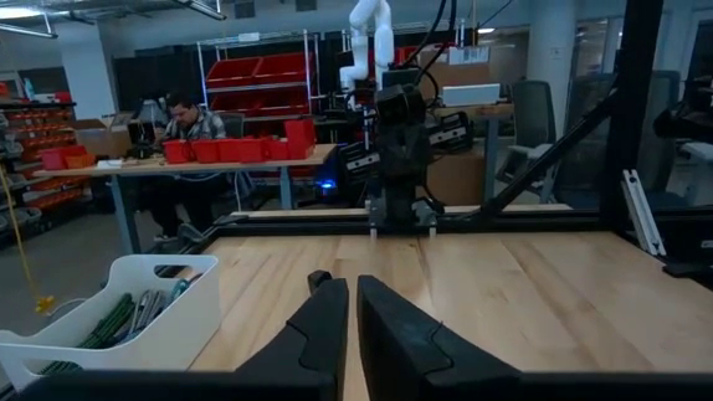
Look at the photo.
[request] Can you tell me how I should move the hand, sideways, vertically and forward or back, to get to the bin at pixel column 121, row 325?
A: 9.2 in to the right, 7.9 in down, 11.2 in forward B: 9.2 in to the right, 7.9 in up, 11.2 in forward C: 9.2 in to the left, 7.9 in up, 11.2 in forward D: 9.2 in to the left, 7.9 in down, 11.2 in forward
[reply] D
